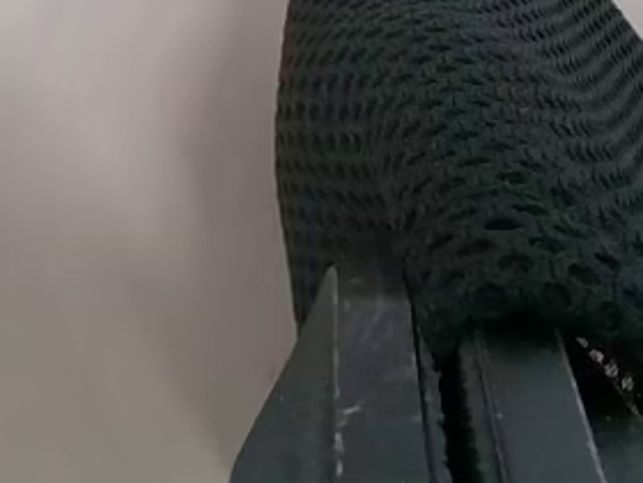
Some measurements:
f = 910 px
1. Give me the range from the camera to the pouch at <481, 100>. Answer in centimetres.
10.1 cm
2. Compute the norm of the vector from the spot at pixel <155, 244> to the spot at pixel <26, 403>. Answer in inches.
1.4 in
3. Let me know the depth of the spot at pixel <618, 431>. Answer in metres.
0.066 m
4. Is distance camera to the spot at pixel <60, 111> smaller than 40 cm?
yes
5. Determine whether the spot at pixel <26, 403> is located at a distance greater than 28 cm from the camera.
no
